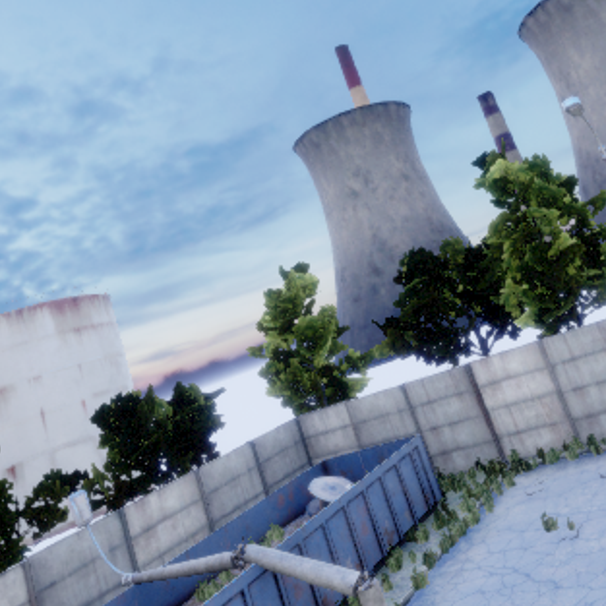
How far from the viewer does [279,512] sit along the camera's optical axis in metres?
22.2

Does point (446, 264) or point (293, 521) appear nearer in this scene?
point (293, 521)

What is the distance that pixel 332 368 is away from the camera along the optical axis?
3208cm

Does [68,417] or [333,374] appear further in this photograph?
[68,417]

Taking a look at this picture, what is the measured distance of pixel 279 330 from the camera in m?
29.8

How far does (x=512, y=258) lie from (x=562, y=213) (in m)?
2.54

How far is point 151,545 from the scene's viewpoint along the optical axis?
2189 cm

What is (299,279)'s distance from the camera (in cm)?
3050

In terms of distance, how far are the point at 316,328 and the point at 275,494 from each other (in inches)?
373

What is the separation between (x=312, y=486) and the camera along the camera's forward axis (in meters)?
22.2

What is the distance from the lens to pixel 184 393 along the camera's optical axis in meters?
27.5

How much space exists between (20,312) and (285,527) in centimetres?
3973

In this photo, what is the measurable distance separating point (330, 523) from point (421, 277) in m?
14.1

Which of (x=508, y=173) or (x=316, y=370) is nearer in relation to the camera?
(x=508, y=173)

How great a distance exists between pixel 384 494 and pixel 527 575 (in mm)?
5625

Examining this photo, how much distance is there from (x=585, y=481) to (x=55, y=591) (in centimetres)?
1485

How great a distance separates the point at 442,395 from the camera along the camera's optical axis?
24.0m

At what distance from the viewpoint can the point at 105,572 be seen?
2060 cm

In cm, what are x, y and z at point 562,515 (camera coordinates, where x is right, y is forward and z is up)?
(687, 1663, -542)

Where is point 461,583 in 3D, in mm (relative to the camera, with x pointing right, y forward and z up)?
(3860, 15561, -6380)

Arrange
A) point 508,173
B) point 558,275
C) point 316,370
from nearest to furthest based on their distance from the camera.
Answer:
1. point 558,275
2. point 508,173
3. point 316,370

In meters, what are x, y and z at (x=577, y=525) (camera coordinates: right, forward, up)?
(6.82, 15.60, -5.32)

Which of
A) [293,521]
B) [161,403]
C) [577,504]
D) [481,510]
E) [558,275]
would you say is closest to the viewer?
[577,504]
